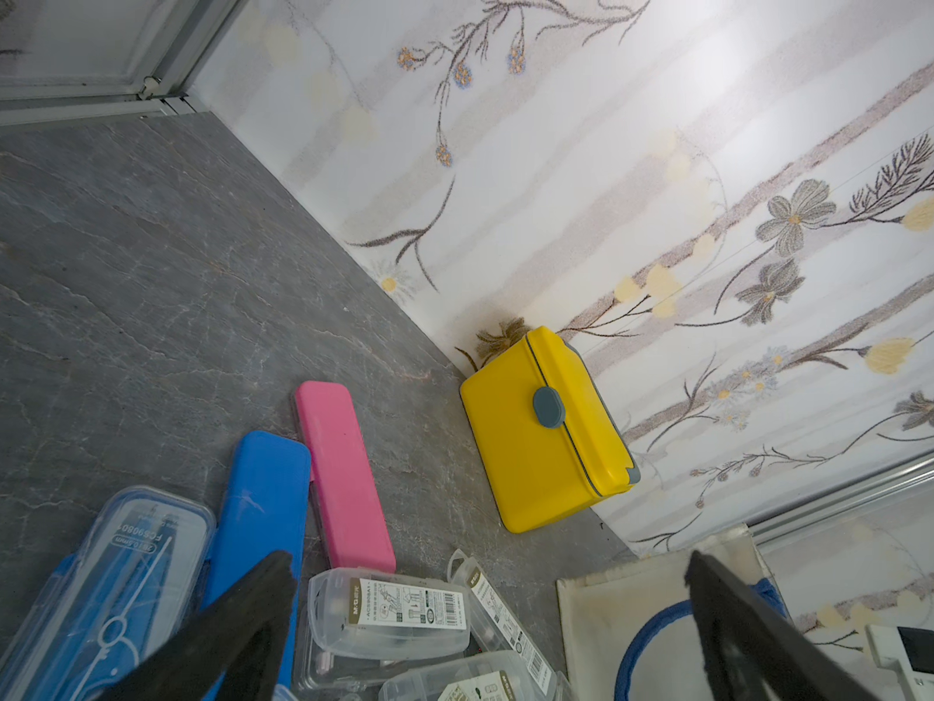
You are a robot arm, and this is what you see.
1. Given the gripper's current pointing direction, how far ahead of the fingertips is the blue case at (264, 509) in metres?
0.111 m
2. If the end effector travels 0.3 m straight along where it's pointed, does it stop short of the pink case at (358, 541)?
no
3. Compute the lateral displacement of the pink case at (358, 541) from the center of the fingertips. (in metres)
0.096 m left
4. In image terms, is the blue case at (264, 509) left of the end effector?
yes
